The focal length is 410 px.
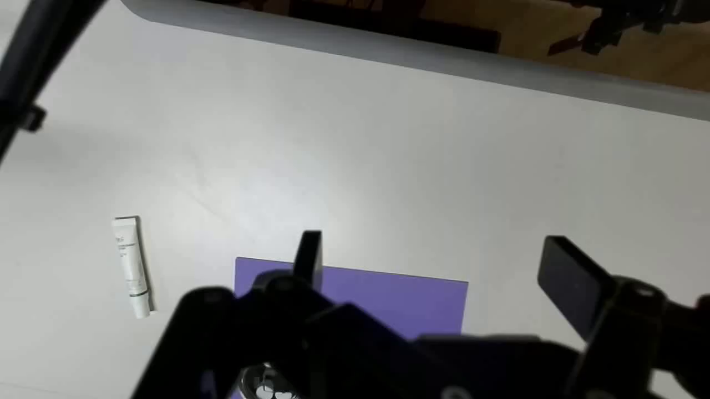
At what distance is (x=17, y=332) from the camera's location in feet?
1.979

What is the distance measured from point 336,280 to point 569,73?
15.80 inches

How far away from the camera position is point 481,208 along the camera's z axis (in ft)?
1.768

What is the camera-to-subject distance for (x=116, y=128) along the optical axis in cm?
53.0

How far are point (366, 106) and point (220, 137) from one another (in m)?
0.193

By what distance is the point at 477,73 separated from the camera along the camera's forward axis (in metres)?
0.502

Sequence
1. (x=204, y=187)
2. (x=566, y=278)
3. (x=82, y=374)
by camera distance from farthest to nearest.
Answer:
(x=82, y=374) > (x=204, y=187) > (x=566, y=278)

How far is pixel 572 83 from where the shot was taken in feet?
1.645

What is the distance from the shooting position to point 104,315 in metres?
0.592

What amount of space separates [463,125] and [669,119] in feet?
0.840

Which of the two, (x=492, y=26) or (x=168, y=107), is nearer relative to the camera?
(x=168, y=107)

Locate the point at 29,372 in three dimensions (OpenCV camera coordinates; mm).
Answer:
(-496, 259, 618)

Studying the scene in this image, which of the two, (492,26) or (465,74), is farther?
(492,26)

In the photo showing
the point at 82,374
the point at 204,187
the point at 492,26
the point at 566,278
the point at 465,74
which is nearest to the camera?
the point at 566,278

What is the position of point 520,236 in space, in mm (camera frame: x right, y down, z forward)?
(220, 46, 547)

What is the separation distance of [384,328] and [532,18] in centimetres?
162.2

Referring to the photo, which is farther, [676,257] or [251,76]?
[676,257]

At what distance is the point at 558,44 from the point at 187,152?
138.9 centimetres

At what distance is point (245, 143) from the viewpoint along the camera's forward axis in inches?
20.81

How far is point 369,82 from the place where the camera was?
508mm

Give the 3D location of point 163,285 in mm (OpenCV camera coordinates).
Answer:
(-275, 118, 578)

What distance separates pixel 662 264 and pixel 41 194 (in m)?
0.848

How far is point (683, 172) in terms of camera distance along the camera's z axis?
52.5 cm
